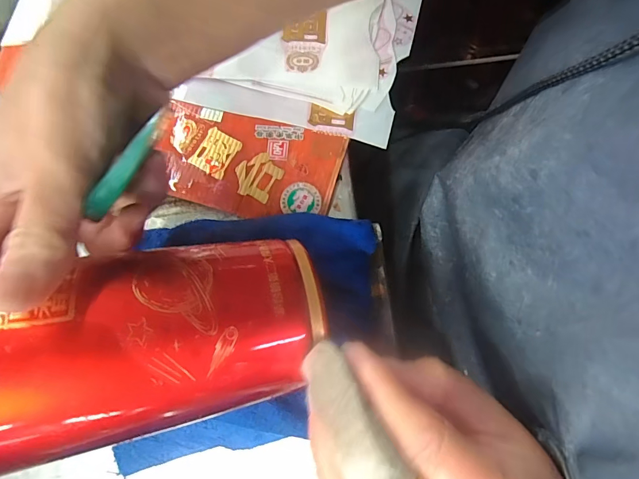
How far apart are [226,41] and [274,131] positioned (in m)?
0.084

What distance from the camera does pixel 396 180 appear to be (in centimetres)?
35.9

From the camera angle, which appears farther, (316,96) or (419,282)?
(419,282)

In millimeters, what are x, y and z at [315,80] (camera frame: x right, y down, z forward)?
(-3, -114, 278)

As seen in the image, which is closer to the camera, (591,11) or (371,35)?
(591,11)

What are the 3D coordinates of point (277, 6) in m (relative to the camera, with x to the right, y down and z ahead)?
(-0.022, -0.121, 0.201)

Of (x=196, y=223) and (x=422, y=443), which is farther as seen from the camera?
(x=196, y=223)

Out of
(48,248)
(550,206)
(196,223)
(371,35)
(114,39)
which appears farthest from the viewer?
(371,35)

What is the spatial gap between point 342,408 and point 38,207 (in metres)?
0.131

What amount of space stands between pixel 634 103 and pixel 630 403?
114 mm

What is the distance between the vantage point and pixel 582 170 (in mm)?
161

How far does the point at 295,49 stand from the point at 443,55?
550 mm

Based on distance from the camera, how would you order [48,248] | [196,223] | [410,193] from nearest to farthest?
[48,248] < [196,223] < [410,193]

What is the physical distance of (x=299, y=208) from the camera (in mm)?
266

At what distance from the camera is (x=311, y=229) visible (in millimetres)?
221

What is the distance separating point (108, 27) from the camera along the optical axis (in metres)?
0.154

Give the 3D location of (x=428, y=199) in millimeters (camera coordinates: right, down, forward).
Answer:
(77, -28, 274)

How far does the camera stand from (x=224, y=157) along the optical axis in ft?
0.893

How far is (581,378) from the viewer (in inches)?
6.29

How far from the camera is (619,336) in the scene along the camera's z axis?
15.1 centimetres

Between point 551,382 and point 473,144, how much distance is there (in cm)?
15.0

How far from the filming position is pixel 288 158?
27.2 cm

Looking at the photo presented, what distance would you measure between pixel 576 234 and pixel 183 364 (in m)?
0.172
